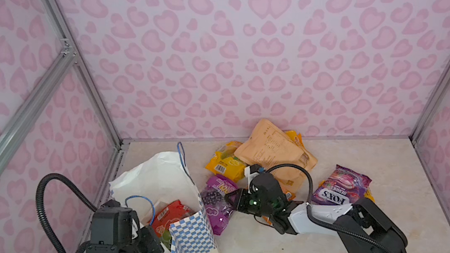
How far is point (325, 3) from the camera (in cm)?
88.8
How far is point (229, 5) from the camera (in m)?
0.892
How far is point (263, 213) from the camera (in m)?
0.848
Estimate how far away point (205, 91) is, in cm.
109.7
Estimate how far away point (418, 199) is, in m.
1.067
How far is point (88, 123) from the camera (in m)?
1.077
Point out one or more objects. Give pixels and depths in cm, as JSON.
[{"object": "purple Fox's candy bag", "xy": [342, 185], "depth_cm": 98.6}, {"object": "purple grape snack bag", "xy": [219, 212], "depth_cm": 92.3}, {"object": "red fruit candy bag", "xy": [164, 217], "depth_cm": 92.9}, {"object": "yellow orange snack behind pouch", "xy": [291, 133], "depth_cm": 117.8}, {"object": "yellow snack bag", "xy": [224, 162], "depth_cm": 108.7}, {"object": "aluminium frame strut", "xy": [68, 49], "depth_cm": 91.5}]
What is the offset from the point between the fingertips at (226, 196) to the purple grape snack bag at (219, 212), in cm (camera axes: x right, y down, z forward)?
-1.4, 4.1, -5.5
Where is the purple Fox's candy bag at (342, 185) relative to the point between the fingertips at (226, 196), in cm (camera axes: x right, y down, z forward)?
36.8, -3.4, 0.8
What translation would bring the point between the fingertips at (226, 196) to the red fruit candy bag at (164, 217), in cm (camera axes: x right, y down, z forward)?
-18.0, 5.6, -5.0
